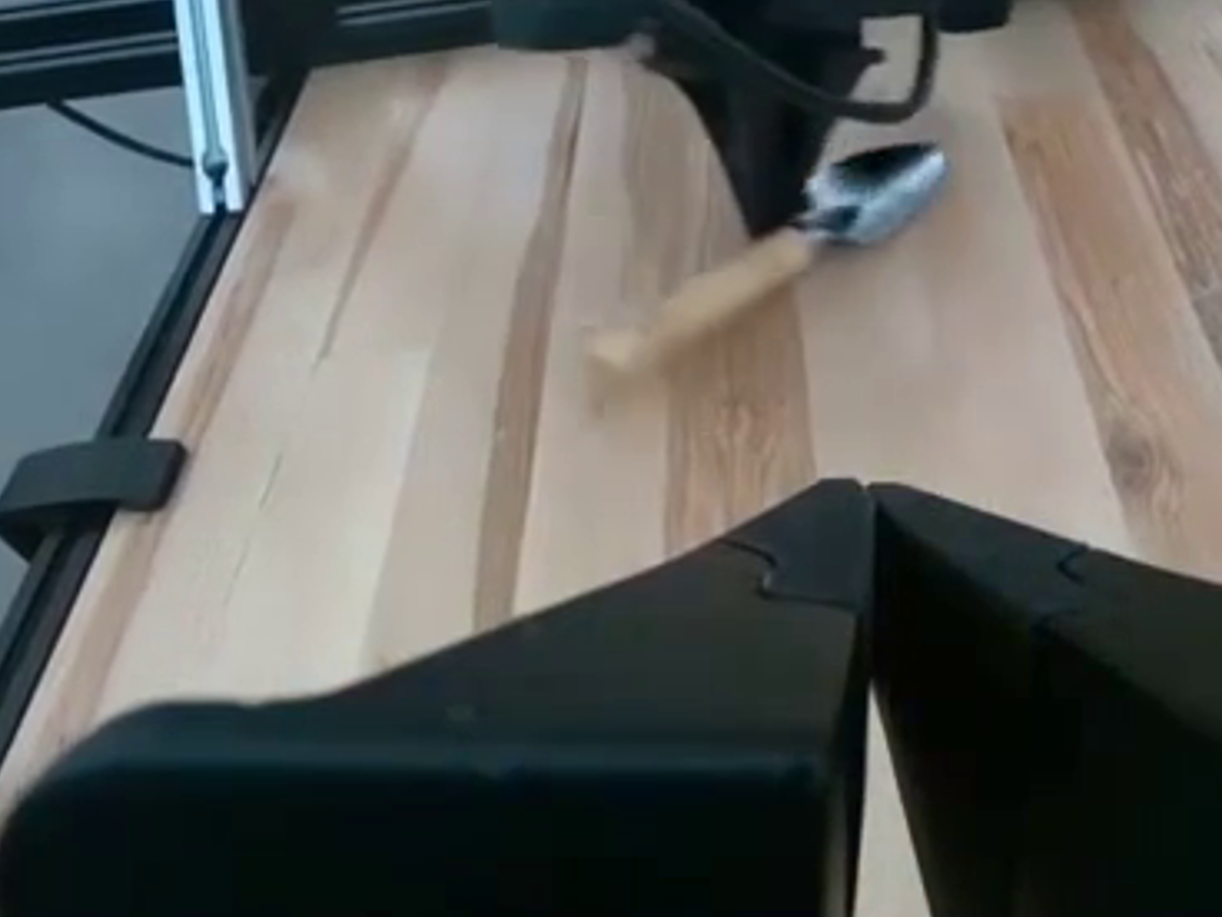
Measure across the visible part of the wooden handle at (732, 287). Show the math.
True size ≈ 9.0 cm
Endpoints: (601, 367), (811, 239)
Apparent size = √((811 - 601)² + (367 - 239)²) = 246 px
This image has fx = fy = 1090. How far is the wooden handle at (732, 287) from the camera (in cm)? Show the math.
Distance from the camera = focal length · true size / apparent size = 1090 · 9.0 / 246 = 39.9 cm
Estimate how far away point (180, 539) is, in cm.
34.3
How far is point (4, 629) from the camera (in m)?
0.328
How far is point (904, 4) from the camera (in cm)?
35.9
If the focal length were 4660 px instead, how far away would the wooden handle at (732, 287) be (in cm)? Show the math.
Distance from the camera = focal length · true size / apparent size = 4660 · 9.0 / 246 = 170.5 cm
